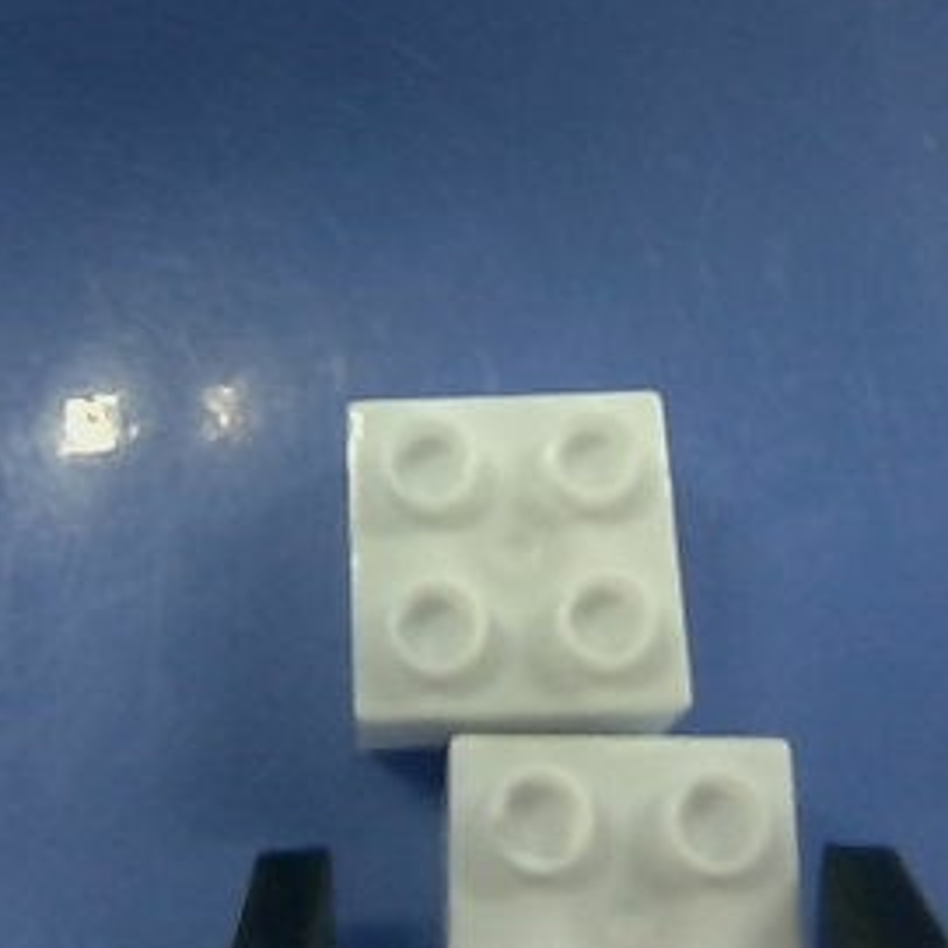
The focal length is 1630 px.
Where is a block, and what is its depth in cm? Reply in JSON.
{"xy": [624, 865], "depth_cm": 14.5}
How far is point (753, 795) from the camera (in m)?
0.147
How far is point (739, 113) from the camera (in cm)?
19.9
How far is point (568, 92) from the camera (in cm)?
19.9
